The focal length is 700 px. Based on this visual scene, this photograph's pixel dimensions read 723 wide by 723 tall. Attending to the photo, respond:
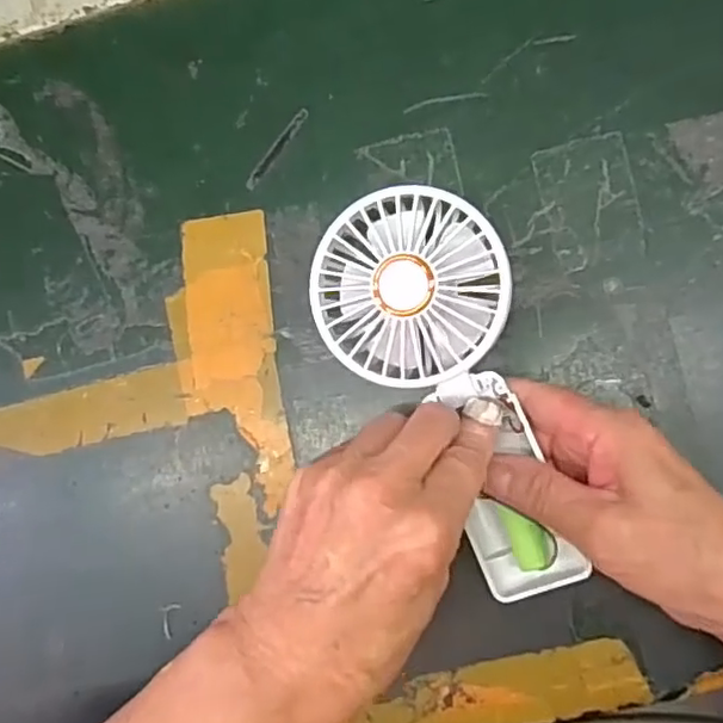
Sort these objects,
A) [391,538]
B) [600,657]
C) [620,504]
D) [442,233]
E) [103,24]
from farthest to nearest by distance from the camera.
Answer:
[103,24] > [600,657] > [442,233] > [620,504] > [391,538]

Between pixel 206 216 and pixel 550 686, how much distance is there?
0.923 feet

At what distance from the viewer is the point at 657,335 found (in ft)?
1.103

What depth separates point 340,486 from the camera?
0.256 meters

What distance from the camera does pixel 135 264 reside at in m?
0.367

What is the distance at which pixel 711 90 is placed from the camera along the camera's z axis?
338 millimetres

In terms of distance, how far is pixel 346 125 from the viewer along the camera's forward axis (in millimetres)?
356

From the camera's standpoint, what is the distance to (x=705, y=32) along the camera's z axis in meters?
0.340

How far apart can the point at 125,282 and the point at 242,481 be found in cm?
12.1

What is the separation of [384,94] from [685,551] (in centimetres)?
25.0

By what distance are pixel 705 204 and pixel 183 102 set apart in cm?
27.3

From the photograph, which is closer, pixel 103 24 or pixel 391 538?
pixel 391 538

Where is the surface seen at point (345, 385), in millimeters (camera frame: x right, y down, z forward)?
(-8, 10, 353)

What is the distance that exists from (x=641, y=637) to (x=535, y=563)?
6.7 centimetres

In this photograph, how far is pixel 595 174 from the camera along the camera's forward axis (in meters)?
0.342

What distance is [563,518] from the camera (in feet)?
0.920

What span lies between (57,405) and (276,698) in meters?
0.198

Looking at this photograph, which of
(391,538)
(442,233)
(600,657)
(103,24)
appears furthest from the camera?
(103,24)

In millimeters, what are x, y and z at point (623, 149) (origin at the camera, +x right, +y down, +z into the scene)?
(130, -107, 341)

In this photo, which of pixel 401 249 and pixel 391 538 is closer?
pixel 391 538

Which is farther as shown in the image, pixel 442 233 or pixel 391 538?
pixel 442 233

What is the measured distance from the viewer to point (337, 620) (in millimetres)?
250

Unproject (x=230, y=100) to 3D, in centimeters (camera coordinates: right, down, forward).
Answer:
(-7.0, -14.1, 36.3)
